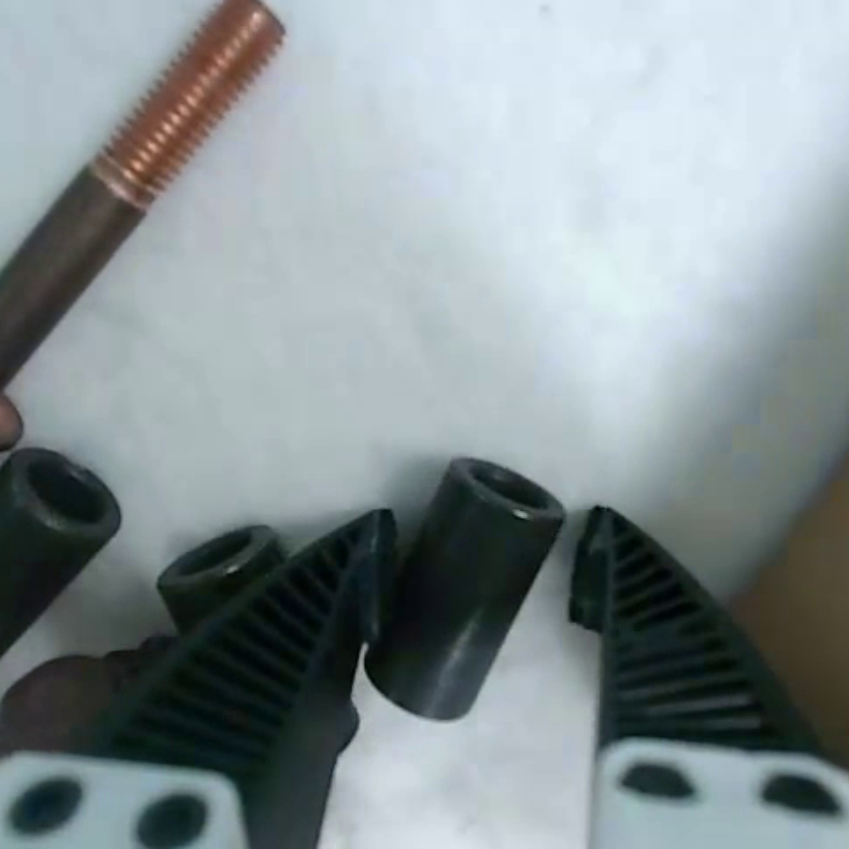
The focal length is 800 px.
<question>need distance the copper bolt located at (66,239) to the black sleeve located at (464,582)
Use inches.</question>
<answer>2.7 inches</answer>
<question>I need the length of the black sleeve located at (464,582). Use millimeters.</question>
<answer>38 millimeters</answer>
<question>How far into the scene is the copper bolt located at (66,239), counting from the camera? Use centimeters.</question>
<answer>10.1 centimeters</answer>
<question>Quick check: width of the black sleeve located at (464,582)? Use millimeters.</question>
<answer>18 millimeters</answer>
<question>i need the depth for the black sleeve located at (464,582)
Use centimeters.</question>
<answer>11.2 centimeters</answer>
